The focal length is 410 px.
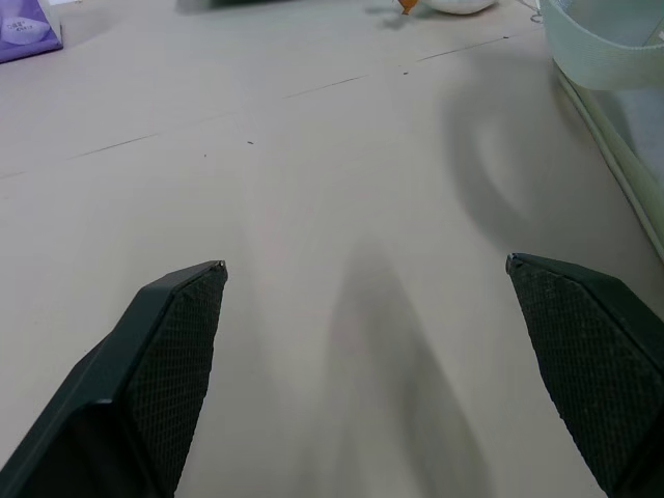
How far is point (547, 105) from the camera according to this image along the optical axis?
0.23 meters

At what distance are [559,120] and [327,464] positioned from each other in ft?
0.69

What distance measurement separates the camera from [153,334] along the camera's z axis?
0.07 m

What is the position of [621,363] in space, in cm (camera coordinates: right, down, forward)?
(4.4, 1.7, 6.2)

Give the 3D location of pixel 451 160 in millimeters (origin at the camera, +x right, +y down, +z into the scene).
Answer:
(59, -45, 202)

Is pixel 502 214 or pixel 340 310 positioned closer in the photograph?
pixel 340 310

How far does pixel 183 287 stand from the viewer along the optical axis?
0.08 metres

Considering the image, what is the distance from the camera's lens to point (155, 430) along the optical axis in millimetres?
63

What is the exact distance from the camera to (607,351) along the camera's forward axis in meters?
0.07

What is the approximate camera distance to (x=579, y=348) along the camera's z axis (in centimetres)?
7.3

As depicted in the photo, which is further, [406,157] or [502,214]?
[406,157]

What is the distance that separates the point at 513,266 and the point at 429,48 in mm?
253

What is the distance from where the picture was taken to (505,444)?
0.11 meters

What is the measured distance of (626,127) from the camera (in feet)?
0.66

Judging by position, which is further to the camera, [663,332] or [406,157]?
[406,157]

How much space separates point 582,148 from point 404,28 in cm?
19.5

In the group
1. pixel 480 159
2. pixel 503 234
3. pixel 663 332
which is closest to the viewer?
pixel 663 332

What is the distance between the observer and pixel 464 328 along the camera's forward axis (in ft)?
0.44

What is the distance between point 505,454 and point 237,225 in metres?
0.13

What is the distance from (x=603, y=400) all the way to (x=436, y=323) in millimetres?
72

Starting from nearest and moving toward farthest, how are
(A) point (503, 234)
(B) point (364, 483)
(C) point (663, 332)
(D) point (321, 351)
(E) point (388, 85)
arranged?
(C) point (663, 332), (B) point (364, 483), (D) point (321, 351), (A) point (503, 234), (E) point (388, 85)

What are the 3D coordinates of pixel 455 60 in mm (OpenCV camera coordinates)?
(85, -131, 281)

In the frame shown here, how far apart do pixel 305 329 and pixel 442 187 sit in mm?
95
